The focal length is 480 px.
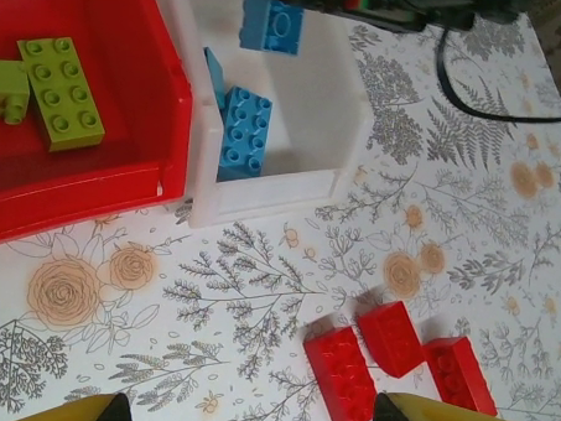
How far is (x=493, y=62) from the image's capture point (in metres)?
0.560

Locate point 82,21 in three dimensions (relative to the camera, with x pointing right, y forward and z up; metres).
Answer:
(-0.129, 0.311, 0.123)

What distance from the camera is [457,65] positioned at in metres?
0.524

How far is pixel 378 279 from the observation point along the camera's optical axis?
38.7cm

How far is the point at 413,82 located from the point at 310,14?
17.4 centimetres

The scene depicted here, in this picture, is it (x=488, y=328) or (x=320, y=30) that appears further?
(x=488, y=328)

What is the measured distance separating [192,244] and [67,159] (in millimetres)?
93

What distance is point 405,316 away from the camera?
1.178 ft

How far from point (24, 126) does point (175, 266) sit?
0.122 metres

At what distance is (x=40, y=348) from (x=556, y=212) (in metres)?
0.525

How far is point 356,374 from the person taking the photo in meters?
0.327

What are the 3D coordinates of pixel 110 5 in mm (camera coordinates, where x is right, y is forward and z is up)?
(-100, 281, 120)

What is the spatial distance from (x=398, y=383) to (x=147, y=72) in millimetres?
284

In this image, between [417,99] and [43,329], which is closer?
[43,329]

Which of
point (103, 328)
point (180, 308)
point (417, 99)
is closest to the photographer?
point (103, 328)

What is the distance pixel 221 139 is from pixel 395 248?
20.6 cm

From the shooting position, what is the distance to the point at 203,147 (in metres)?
0.259

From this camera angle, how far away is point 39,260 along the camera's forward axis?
262 mm

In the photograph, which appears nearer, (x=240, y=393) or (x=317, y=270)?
(x=240, y=393)

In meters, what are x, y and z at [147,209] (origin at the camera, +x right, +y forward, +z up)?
(-0.085, 0.304, 0.000)

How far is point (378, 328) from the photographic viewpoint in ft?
1.128

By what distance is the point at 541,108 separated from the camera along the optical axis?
1.921 feet

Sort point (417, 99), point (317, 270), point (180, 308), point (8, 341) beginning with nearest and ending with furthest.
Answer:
point (8, 341)
point (180, 308)
point (317, 270)
point (417, 99)
